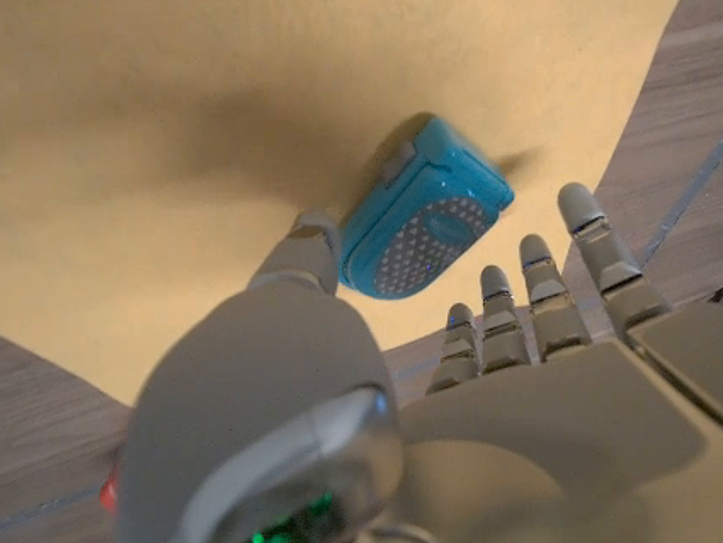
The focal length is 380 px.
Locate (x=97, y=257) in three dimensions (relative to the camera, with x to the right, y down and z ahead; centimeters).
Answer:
(-10.3, -0.5, 17.3)

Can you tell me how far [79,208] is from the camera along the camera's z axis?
0.155 meters

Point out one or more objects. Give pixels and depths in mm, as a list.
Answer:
- blue flip phone (422, 234): 164 mm

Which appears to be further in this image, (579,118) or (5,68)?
(579,118)

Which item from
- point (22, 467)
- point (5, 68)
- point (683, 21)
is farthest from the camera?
point (22, 467)

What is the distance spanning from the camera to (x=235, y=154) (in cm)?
15.2

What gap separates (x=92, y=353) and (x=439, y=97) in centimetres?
20.2

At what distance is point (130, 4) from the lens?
0.115 m

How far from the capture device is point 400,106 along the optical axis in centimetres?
15.1

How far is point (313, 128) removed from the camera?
150 millimetres

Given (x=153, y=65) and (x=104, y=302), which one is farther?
(x=104, y=302)

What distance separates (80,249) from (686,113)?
0.302m

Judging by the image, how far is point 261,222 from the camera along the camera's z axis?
0.582 feet

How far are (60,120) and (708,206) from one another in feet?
1.309

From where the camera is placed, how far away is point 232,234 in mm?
179

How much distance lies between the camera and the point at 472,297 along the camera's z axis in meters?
0.268

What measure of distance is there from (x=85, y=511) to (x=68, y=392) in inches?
7.30

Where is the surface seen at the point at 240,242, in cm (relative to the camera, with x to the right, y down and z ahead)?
(-5.2, -1.2, 18.4)
